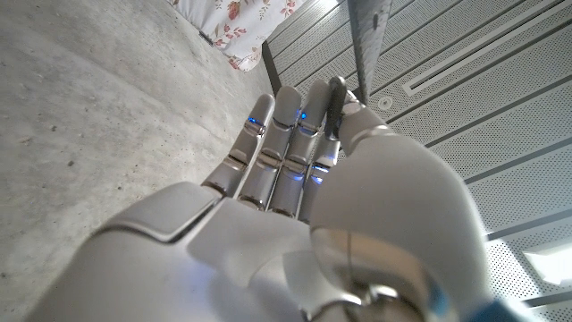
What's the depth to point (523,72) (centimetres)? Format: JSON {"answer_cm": 85.7}
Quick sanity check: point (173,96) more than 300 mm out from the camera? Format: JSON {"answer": true}
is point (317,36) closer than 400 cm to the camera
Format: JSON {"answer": true}
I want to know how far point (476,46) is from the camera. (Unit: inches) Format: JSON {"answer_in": 38.2}
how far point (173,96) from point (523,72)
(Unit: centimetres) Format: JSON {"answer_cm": 138.5}
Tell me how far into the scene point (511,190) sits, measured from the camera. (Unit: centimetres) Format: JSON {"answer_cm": 79.2}
